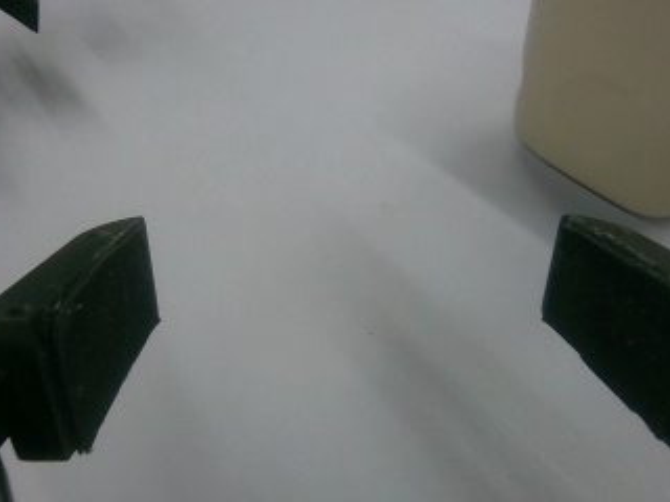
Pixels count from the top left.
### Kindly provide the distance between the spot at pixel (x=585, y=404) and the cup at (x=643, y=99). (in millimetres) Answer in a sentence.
As the crow flies, the spot at pixel (x=585, y=404) to the cup at (x=643, y=99) is 96 millimeters.

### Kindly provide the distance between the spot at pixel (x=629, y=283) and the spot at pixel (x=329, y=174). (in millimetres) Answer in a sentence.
As the crow flies, the spot at pixel (x=629, y=283) to the spot at pixel (x=329, y=174) is 155 millimeters.

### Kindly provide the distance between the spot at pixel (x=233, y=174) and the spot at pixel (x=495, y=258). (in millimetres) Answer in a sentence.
As the crow flies, the spot at pixel (x=233, y=174) to the spot at pixel (x=495, y=258) is 131 millimeters.

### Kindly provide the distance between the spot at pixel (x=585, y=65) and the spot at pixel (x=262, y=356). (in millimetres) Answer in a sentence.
As the crow flies, the spot at pixel (x=585, y=65) to the spot at pixel (x=262, y=356) is 150 millimeters.

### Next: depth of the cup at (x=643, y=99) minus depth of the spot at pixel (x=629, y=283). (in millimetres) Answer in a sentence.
The distance from the camera to the cup at (x=643, y=99) exceeds that to the spot at pixel (x=629, y=283) by 65 millimeters.

